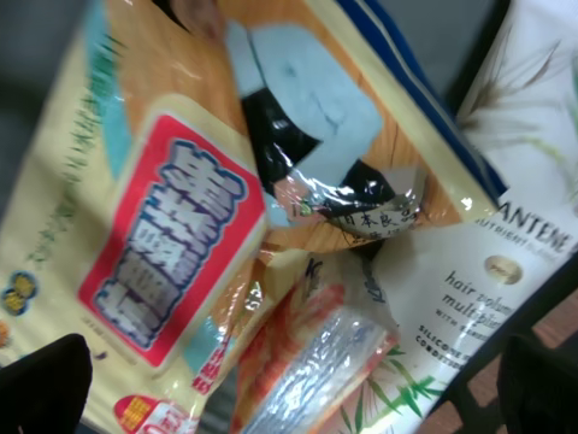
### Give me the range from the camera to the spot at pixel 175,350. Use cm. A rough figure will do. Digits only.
14

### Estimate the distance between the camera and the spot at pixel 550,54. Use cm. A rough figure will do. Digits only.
12

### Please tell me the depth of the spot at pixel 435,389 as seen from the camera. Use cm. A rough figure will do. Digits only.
13

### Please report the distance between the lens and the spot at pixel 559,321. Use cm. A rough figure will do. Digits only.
15

